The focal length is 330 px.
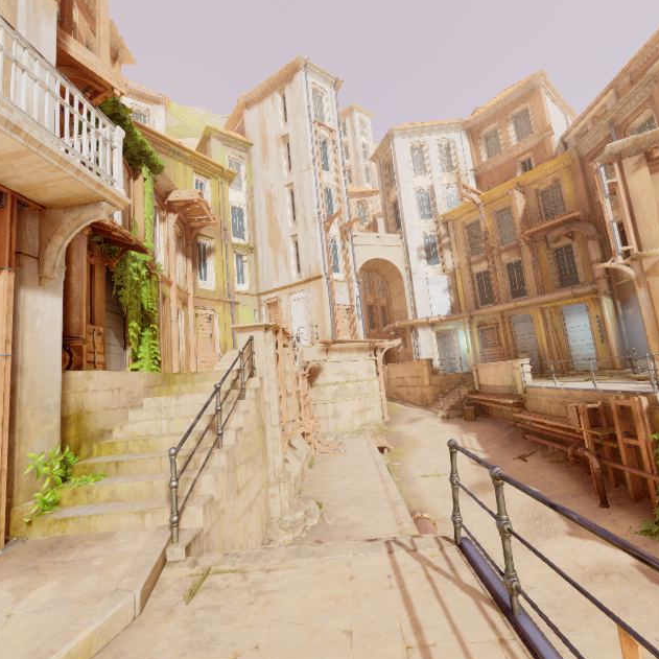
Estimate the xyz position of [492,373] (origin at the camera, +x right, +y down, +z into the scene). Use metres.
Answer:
(8.40, 2.25, 17.26)

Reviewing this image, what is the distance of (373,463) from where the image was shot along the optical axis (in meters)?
12.0

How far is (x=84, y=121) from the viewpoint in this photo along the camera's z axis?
447 centimetres

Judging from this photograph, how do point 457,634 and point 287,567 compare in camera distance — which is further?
point 287,567

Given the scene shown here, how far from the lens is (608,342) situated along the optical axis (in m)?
18.7

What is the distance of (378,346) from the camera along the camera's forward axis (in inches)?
814

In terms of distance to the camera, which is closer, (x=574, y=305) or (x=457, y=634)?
(x=457, y=634)

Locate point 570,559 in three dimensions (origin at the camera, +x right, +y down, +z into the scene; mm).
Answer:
(5567, 5300, 7703)

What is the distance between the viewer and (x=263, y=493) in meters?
6.91

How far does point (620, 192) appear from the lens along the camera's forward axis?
13200 mm

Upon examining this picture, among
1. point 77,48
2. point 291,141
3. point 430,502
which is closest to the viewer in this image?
point 77,48

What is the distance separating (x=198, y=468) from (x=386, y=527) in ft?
13.7

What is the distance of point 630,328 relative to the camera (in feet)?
56.7

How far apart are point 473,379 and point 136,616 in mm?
21563

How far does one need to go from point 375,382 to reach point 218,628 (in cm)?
1817

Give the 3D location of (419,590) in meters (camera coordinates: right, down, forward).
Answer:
(0.73, 2.11, 2.70)

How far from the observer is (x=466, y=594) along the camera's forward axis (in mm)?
2597

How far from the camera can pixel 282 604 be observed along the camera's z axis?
106 inches

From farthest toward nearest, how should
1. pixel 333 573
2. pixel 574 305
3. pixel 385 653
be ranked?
pixel 574 305 → pixel 333 573 → pixel 385 653

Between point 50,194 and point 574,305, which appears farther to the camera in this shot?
point 574,305

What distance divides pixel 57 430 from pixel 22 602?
8.13 feet

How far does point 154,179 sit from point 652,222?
19615 millimetres

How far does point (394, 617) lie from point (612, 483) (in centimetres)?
1073
